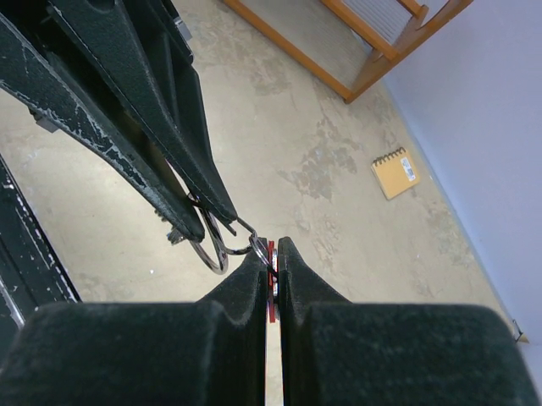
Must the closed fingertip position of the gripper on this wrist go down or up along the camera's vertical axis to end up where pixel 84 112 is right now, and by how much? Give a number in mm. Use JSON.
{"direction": "up", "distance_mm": 45}

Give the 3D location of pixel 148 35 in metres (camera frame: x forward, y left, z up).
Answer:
(0.128, 0.050, 0.067)

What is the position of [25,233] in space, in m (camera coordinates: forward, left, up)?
(0.443, 0.339, -0.036)

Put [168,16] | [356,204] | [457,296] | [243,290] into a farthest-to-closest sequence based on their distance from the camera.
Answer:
[457,296] > [356,204] > [168,16] > [243,290]

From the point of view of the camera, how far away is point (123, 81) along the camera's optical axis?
10.0 cm

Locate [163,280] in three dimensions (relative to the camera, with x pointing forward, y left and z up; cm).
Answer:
(50.0, 17.0, -11.0)

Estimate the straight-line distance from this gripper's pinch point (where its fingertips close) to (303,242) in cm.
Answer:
45.4

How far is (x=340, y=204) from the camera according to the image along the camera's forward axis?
64.4 centimetres

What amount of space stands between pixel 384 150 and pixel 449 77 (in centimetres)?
18.9

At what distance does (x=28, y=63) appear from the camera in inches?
3.68

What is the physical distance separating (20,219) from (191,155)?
0.459 meters

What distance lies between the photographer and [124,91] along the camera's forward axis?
10.1cm

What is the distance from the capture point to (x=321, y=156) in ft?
2.127

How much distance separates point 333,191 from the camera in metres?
0.643

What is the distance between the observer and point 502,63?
57.6 cm

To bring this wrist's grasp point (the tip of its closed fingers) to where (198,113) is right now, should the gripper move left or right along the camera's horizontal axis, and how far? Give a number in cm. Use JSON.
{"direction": "left", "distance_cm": 3.3}

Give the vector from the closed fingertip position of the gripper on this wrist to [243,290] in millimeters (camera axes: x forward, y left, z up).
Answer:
(-64, 7, -5)

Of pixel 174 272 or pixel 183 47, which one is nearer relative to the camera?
pixel 183 47

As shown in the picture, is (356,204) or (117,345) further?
(356,204)

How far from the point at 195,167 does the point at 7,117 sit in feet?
1.677

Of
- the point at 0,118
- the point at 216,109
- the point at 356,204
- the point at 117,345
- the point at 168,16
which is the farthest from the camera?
the point at 356,204

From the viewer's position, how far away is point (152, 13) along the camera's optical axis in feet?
0.405

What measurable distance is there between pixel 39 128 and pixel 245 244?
350 mm

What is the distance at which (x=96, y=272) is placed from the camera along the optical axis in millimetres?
469

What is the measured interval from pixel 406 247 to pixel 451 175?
21.2cm

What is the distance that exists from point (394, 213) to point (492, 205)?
0.217m

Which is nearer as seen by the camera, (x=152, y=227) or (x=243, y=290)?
(x=243, y=290)
